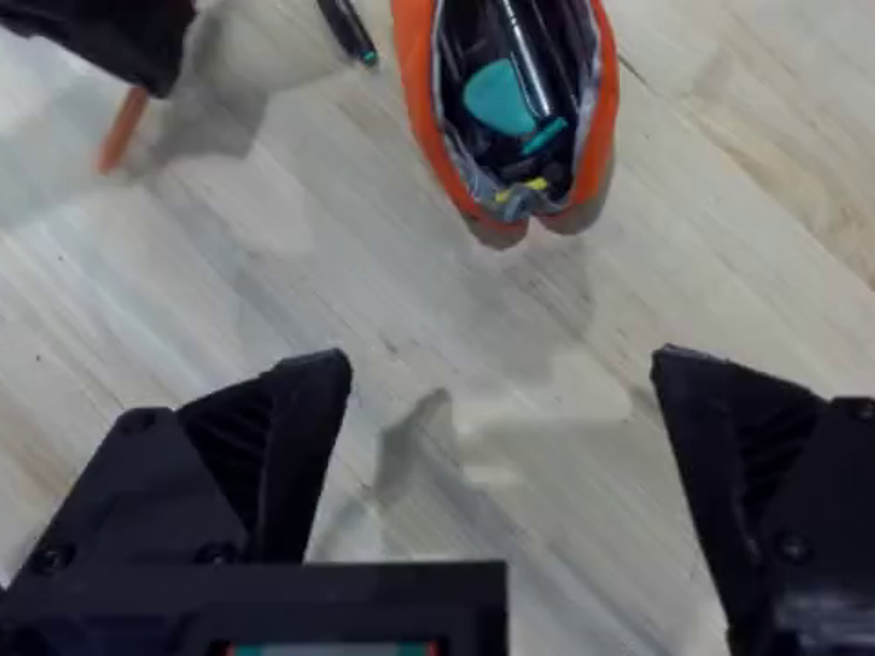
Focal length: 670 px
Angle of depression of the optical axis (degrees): 82
